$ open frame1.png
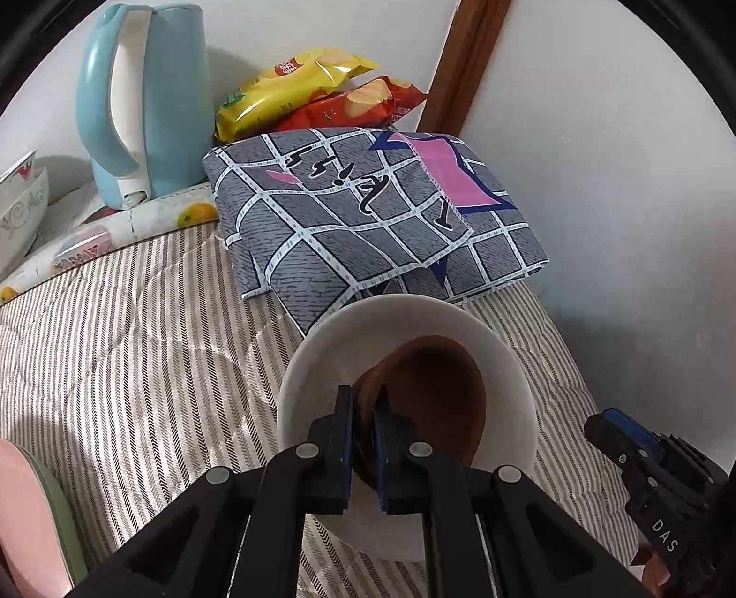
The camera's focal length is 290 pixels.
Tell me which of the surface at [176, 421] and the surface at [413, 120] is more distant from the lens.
The surface at [413, 120]
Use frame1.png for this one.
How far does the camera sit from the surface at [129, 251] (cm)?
18.7 cm
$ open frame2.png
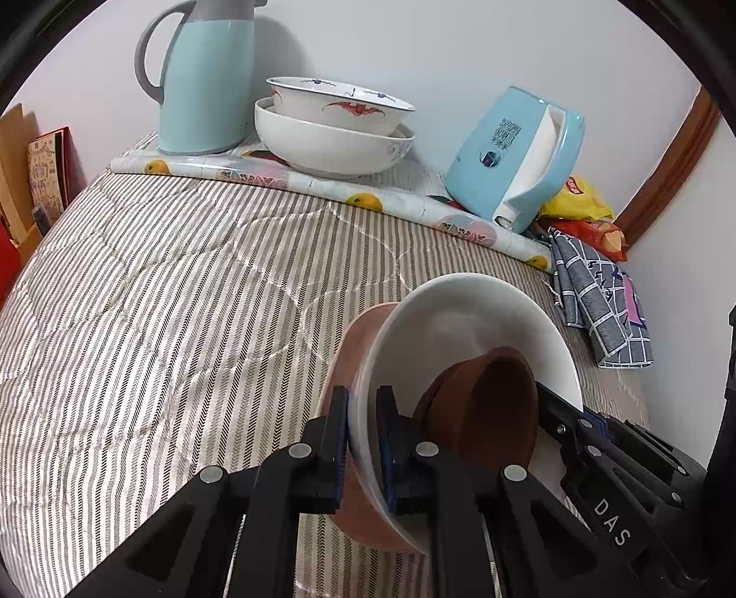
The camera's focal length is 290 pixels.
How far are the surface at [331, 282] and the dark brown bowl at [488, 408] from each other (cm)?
15.9 cm
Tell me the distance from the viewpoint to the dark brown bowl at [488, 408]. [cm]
11.6 cm
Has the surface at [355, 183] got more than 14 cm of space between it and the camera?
Yes
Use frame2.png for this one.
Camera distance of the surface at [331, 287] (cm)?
23.2 cm
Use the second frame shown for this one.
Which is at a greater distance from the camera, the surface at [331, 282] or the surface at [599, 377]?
The surface at [599, 377]
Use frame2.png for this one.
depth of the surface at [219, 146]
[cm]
29.6 cm
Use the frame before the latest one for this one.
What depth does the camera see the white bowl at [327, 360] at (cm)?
12.7 cm
